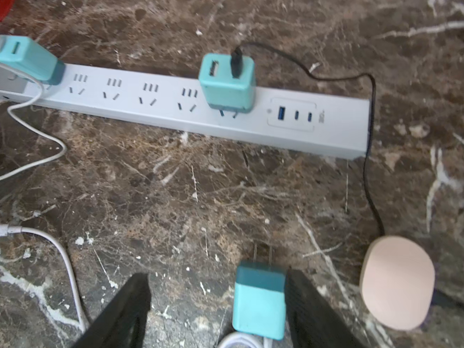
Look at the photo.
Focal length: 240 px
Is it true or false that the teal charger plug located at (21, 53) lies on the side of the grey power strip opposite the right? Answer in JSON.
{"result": "true"}

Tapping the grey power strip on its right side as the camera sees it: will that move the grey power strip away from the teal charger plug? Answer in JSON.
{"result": "no"}

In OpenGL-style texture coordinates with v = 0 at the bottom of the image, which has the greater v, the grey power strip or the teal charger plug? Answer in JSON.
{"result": "the teal charger plug"}

